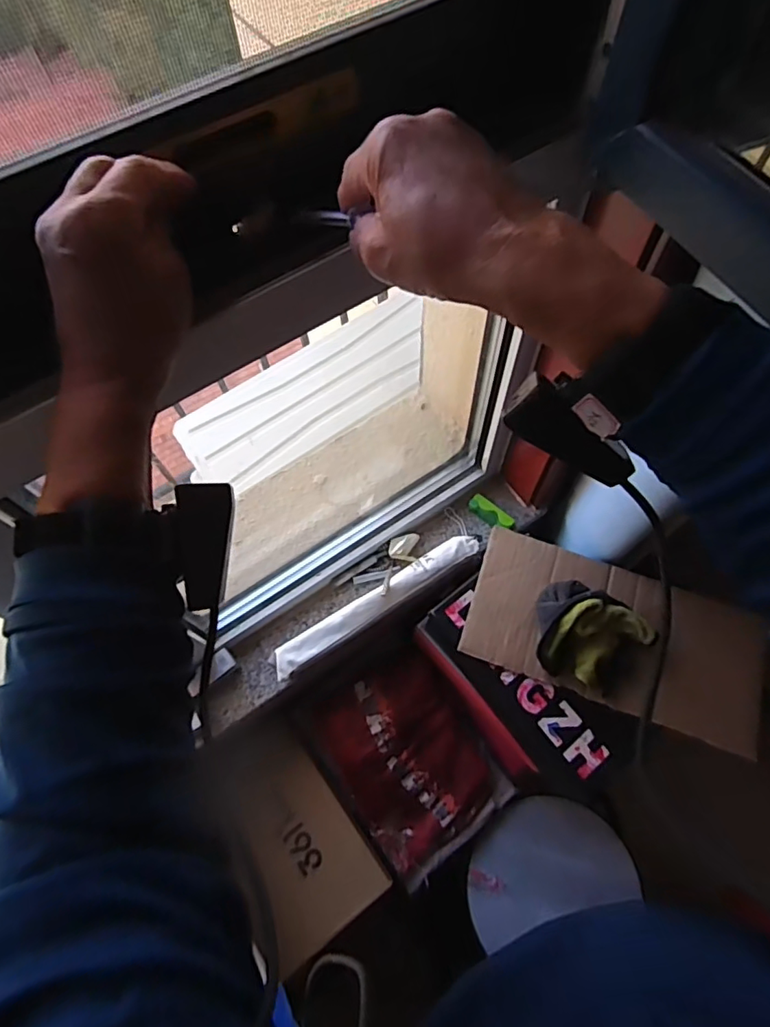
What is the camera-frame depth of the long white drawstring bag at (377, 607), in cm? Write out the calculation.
Opposite edges: (275, 669), (474, 537)
Physical span across the view ≈ 35.7 cm
Span in the image = √((474 − 275)² + (669 − 537)²) = 239 px
Focal length ≈ 550 px
Distance from the camera = focal length × physical span / span in the image = 550 × 35.7 / 239 = 82.2 cm
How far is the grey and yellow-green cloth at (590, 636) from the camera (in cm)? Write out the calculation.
Opposite edges: (539, 636), (657, 636)
Physical span across the view ≈ 15.1 cm
Span in the image = 657 − 539 = 118 px
Distance from the camera = focal length × physical span / span in the image = 550 × 15.1 / 118 = 70.4 cm
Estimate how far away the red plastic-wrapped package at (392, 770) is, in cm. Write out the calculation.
Opposite edges: (346, 684), (456, 850)
Physical span across the view ≈ 32.7 cm
Span in the image = √((456 − 346)² + (850 − 684)²) = 199 px
Distance from the camera = focal length × physical span / span in the image = 550 × 32.7 / 199 = 90.4 cm
